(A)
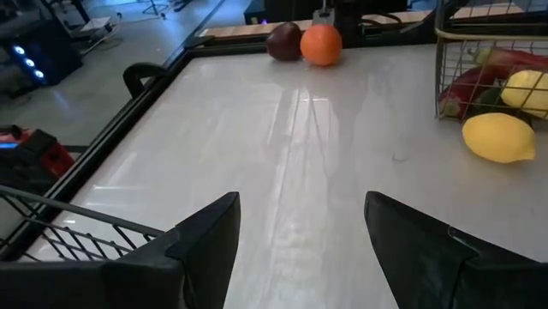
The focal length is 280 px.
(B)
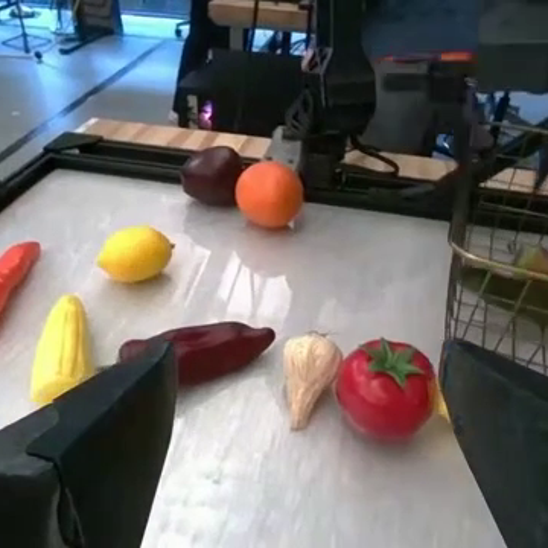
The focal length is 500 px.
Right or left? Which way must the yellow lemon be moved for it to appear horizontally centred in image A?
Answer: Left
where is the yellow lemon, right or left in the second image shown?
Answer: Left
